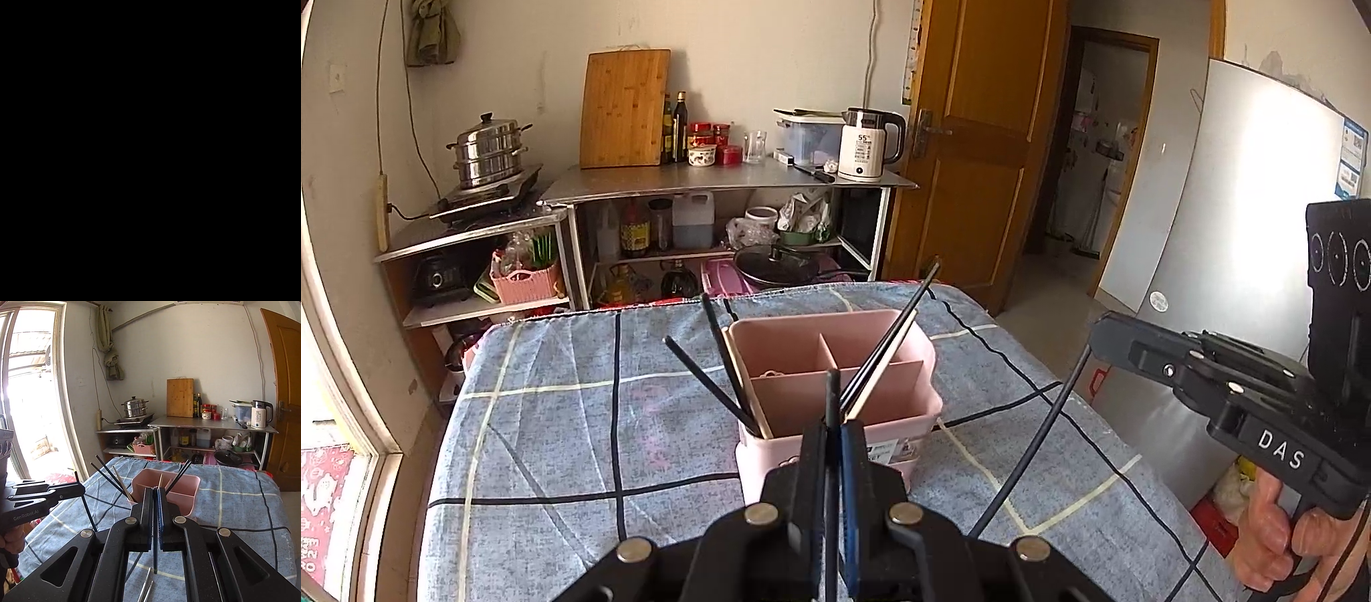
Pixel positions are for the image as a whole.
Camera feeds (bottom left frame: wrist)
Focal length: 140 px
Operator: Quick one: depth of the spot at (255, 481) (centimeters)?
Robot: around 42.1 centimeters
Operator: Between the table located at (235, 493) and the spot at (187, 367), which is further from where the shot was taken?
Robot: the spot at (187, 367)
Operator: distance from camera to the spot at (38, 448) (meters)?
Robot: around 3.019 meters
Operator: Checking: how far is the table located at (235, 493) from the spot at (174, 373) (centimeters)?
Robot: around 145.2 centimeters
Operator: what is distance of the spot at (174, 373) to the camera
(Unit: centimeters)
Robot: around 143.2 centimeters
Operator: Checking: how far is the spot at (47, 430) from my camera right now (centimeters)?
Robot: around 305.0 centimeters
